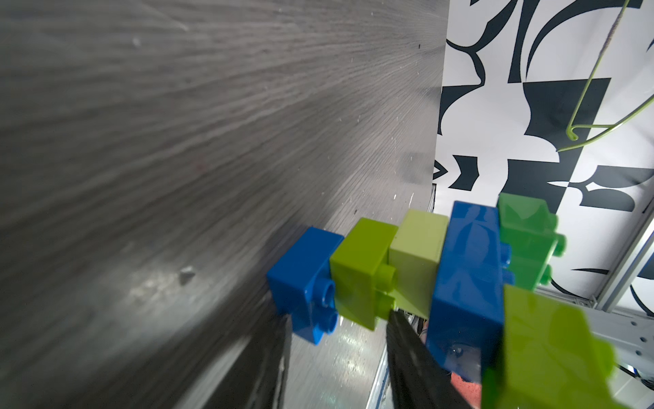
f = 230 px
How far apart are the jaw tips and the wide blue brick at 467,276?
about 5.6 cm
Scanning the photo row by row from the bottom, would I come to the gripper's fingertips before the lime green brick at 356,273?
yes
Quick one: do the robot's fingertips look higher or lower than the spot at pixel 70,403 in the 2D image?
higher
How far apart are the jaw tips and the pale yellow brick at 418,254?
about 4.6 cm
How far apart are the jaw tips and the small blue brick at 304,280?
about 3.2 cm
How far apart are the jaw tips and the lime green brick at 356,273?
about 3.2 cm
